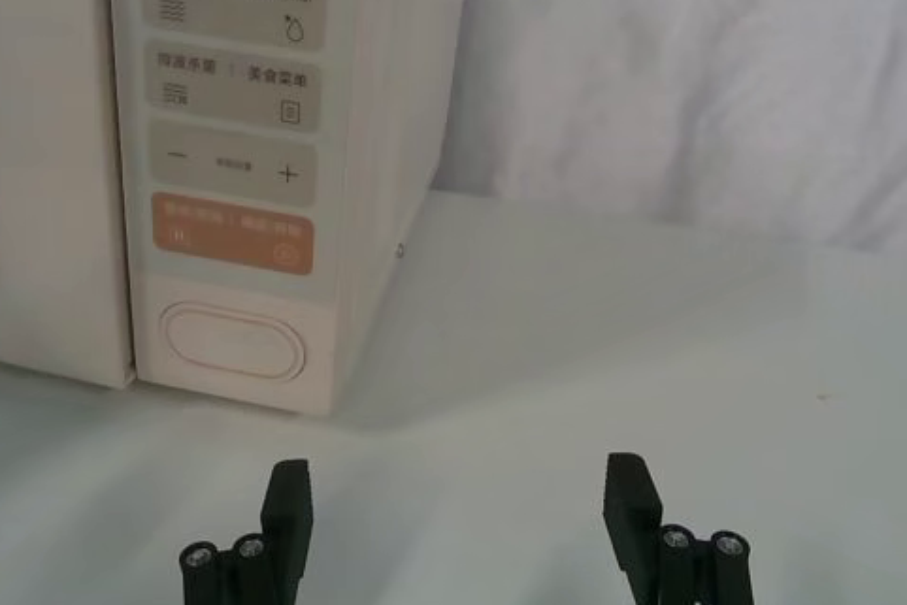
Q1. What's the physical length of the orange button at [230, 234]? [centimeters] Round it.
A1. 6 cm

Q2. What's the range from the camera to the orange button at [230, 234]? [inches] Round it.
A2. 10 in

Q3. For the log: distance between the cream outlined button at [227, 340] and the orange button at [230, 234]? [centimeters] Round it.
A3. 5 cm

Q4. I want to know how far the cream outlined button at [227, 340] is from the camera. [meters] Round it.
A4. 0.28 m

